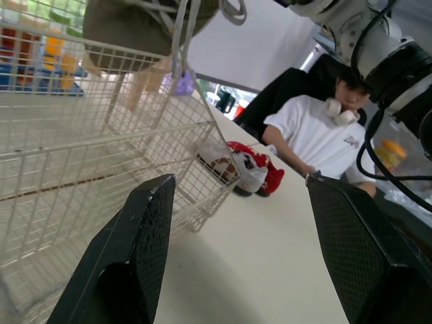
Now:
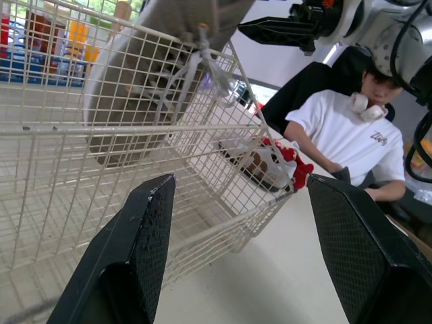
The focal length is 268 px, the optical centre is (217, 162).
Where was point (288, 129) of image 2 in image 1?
[266, 133]
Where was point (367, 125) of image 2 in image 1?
[341, 129]
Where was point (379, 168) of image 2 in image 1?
[352, 170]
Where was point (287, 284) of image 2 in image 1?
[254, 283]
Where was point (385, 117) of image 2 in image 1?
[357, 121]
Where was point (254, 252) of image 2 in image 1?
[224, 253]
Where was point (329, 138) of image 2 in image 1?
[305, 141]
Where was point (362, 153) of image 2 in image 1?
[336, 156]
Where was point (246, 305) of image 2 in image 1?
[214, 303]
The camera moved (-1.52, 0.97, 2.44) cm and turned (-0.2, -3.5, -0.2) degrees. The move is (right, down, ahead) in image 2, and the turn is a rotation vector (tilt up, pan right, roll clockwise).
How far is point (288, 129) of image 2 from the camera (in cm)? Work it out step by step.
Same point in image 1: (266, 133)
Lens distortion: small
With the camera's turn undone = (266, 133) rotated by (0.2, 3.5, 0.2) degrees = (283, 132)
Disparity in x = 283 − 288 = -5 px, too small to triangulate
Depth ≈ 118.7 cm
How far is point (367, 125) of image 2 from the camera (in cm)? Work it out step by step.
Same point in image 1: (341, 129)
Lens distortion: small
With the camera's turn undone = (341, 129) rotated by (0.2, 3.5, 0.2) degrees = (362, 127)
Disparity in x = 362 − 367 = -5 px, too small to triangulate
Depth ≈ 114.1 cm
